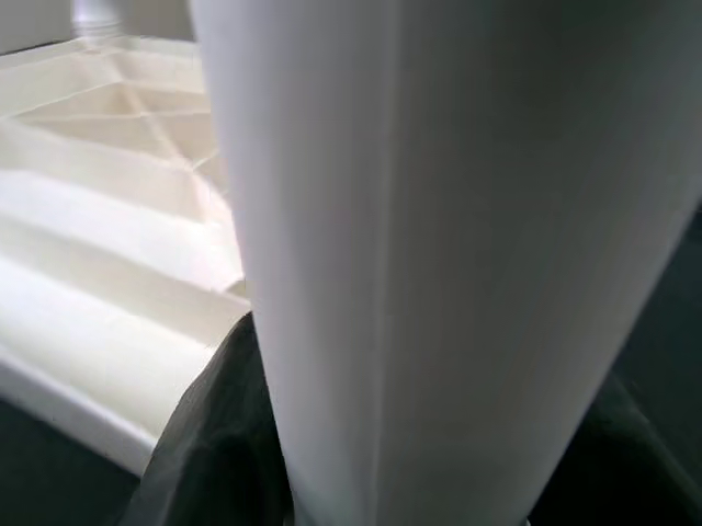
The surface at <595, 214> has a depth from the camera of 4.6cm.
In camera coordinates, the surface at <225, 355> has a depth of 6.4cm.
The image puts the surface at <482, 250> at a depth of 4.7cm.
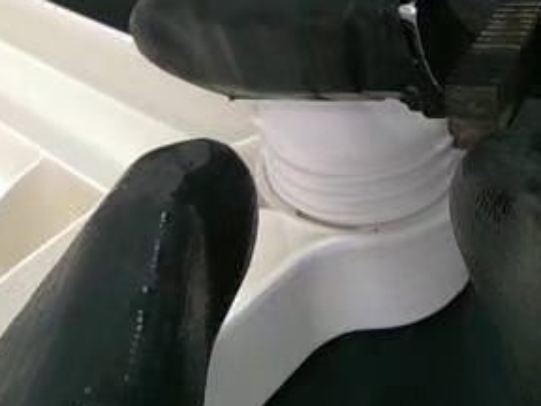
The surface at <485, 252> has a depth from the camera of 8.8cm.
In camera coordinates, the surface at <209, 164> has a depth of 9.0cm.
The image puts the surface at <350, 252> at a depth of 18.1cm.
